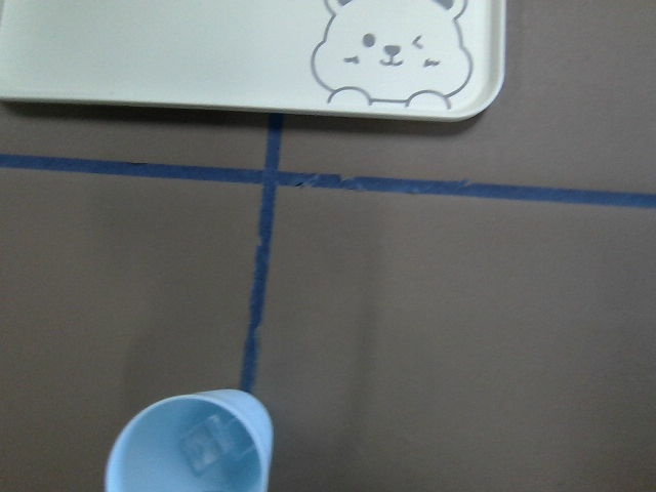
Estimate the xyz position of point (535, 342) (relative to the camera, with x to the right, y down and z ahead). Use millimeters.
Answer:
(134, 64, 309)

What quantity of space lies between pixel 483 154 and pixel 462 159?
0.048ft

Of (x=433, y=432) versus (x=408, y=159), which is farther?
(x=408, y=159)

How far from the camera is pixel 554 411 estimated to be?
30.3cm

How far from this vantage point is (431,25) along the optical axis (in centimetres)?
33.9

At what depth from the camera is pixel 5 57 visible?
34.5cm

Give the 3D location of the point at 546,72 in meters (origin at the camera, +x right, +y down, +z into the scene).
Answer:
(0.153, -0.121, 0.333)

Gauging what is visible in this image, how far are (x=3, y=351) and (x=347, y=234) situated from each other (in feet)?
0.804

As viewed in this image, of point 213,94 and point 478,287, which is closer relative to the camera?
point 478,287

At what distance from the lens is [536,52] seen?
33.5cm

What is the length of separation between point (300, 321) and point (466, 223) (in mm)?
129

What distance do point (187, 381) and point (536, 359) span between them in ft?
0.750

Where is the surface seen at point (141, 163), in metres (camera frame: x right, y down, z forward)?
(-0.132, -0.057, 0.333)

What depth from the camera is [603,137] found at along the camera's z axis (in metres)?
0.326

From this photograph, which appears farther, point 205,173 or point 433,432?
point 205,173

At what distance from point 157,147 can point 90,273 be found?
0.322 ft

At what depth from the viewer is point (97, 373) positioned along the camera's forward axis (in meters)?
0.314

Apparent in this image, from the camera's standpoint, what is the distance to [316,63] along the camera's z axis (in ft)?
1.108

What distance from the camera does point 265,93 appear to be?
1.099 ft

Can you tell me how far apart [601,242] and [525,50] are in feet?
0.472

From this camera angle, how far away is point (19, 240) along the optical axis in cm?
32.8
